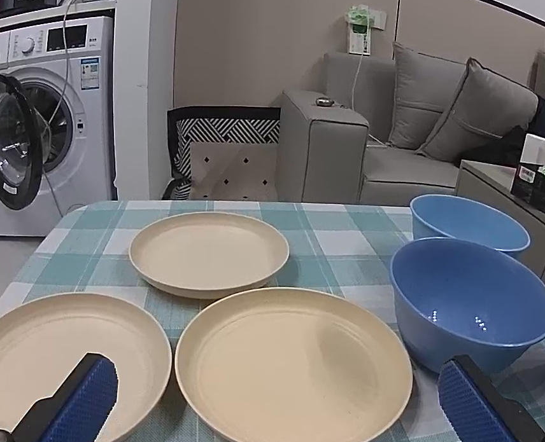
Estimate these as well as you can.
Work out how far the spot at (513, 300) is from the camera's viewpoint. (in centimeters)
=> Approx. 34.1 cm
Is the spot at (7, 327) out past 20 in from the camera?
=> Nope
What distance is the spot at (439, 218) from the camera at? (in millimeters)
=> Approx. 526 mm
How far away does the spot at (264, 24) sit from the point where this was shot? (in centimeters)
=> Approx. 165.5 cm
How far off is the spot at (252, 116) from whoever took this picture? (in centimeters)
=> Approx. 182.5 cm
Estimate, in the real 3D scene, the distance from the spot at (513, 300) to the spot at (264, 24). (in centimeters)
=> Approx. 167.3 cm
